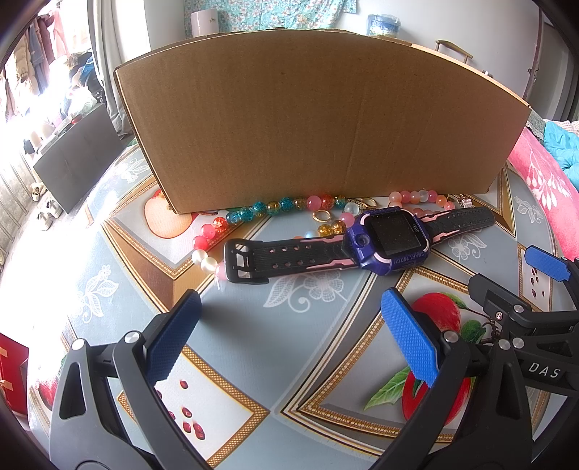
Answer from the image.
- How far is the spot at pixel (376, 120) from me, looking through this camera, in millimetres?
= 106
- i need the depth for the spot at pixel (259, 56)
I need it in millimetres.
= 75
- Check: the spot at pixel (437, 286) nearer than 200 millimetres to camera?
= Yes.
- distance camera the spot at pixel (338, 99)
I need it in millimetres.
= 96
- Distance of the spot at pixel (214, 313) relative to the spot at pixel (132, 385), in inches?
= 3.2
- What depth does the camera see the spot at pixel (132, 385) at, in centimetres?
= 4.4
